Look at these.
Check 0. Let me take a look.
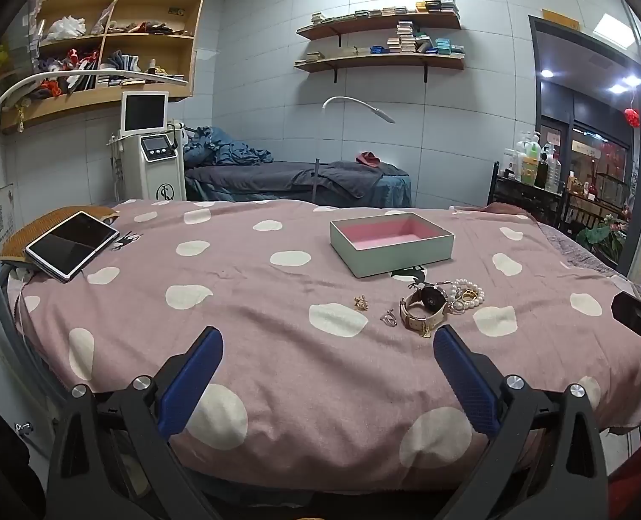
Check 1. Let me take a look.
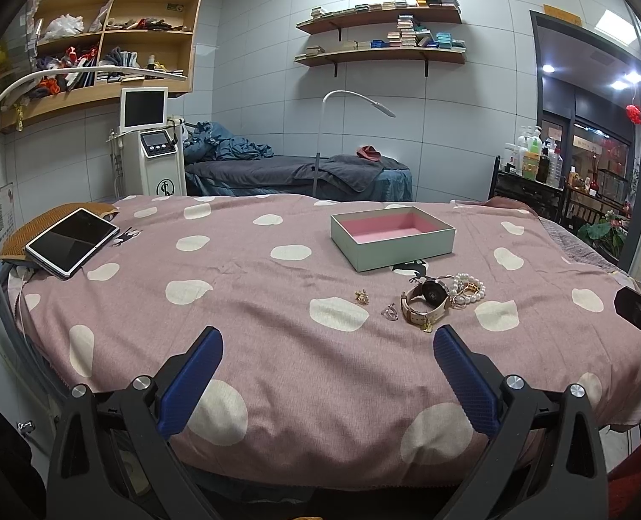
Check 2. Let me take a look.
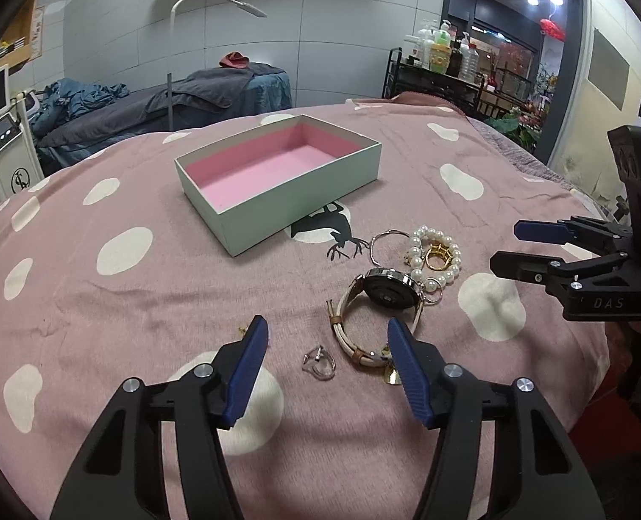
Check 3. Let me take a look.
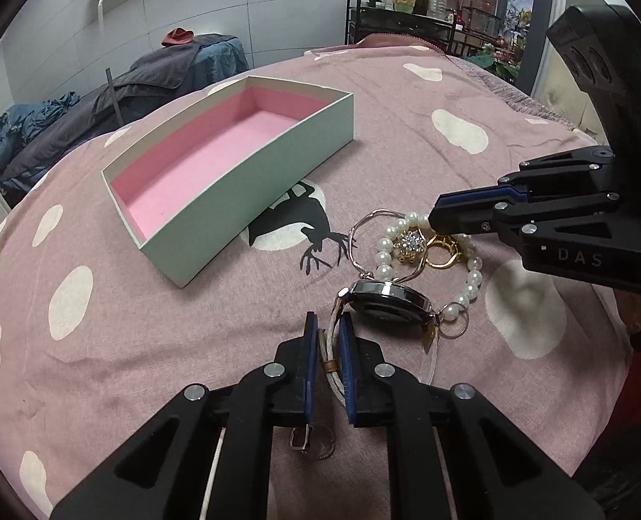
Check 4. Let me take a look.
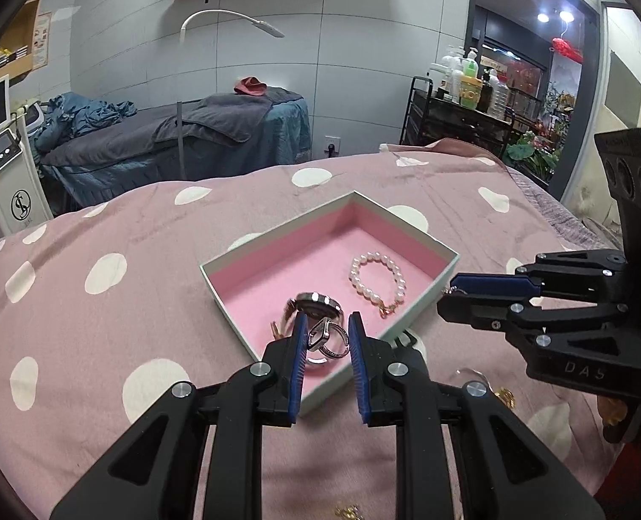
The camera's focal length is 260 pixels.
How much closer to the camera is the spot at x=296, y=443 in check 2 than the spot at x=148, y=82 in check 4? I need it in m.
1.039 m.
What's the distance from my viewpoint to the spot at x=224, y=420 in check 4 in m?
0.057 m.
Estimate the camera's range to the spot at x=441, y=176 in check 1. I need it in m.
1.472 m.
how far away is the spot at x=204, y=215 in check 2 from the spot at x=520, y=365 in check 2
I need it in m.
0.296 m.
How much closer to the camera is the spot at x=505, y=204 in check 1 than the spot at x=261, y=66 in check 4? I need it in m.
0.420 m.
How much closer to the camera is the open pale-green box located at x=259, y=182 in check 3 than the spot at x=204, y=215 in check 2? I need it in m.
0.068 m.
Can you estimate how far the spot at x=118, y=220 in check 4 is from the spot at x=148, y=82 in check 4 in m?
1.628 m.
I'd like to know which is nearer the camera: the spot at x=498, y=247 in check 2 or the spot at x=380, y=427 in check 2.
The spot at x=380, y=427 in check 2.
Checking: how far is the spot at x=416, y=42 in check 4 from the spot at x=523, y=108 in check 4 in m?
4.051 m.
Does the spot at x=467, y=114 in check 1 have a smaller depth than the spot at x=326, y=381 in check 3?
Nope.
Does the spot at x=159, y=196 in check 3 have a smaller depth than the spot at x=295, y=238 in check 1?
Yep.
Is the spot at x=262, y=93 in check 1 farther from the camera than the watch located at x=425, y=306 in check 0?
Yep.
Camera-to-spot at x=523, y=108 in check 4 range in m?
2.938 m.
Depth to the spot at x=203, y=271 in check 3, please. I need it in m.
0.162 m.
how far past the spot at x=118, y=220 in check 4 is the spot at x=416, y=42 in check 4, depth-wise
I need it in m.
0.563 m.
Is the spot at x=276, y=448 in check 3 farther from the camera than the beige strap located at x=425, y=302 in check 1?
Nope.
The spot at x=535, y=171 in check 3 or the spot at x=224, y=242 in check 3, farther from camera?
The spot at x=224, y=242 in check 3.
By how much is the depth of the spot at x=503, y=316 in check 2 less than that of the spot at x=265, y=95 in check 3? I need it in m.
0.089 m.
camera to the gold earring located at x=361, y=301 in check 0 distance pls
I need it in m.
0.334 m.
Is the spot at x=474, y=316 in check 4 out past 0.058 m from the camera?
Yep.
